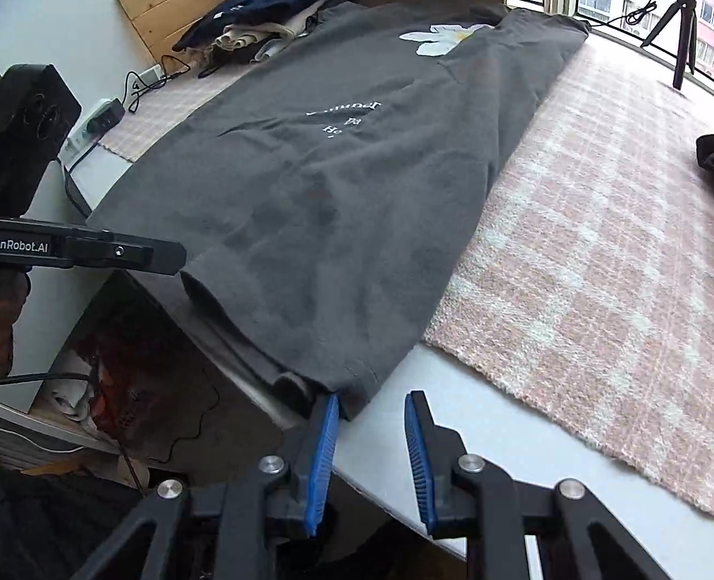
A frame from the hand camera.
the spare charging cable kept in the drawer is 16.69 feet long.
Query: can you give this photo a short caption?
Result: robot gripper at the edge of a dark grey garment
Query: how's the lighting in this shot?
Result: it's bright daylight up on the table, but quite dark underneath it.
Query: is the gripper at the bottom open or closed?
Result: it's open
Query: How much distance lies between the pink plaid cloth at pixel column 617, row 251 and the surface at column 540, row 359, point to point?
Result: 3.3in
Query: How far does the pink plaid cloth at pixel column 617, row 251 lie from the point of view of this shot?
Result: 5.8in
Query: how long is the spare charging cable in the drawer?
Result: 16.69 feet
